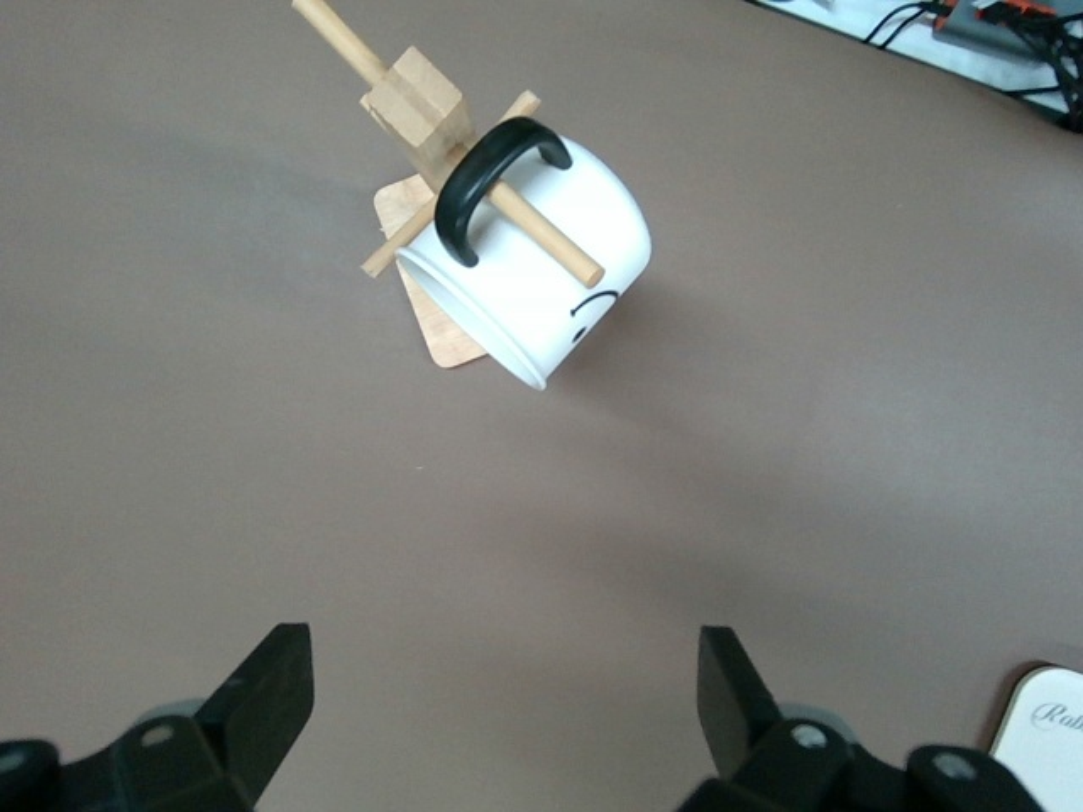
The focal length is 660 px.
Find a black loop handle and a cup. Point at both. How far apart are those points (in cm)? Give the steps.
Black loop handle: pixel (513, 136), depth: about 24.3 cm
Cup: pixel (516, 303), depth: about 27.5 cm
Offset in the image plane: about 5.7 cm
Depth offset = 27.5 - 24.3 = 3.2 cm
Straight-line distance = sqrt(offset in the image plane^2 + depth offset^2) = sqrt(5.7^2 + 3.2^2) = 6.5 cm
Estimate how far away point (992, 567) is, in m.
0.582
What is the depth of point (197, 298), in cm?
56.7
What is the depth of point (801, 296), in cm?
56.3
